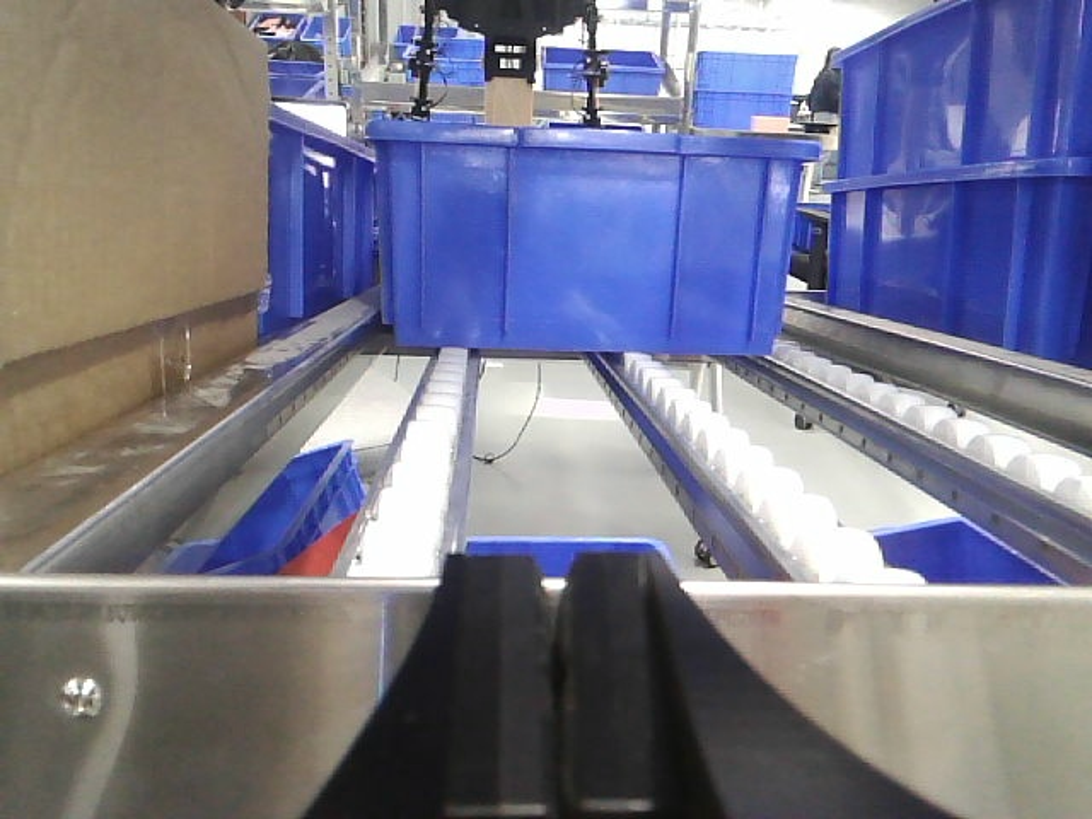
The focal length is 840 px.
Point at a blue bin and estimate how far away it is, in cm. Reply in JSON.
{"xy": [589, 229], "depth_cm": 68.1}
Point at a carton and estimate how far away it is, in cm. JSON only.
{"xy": [111, 222], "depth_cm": 33.9}
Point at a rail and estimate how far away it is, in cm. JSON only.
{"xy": [222, 700], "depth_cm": 18.0}
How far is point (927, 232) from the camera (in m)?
0.82
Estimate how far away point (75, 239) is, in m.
0.32
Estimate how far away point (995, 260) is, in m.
0.73
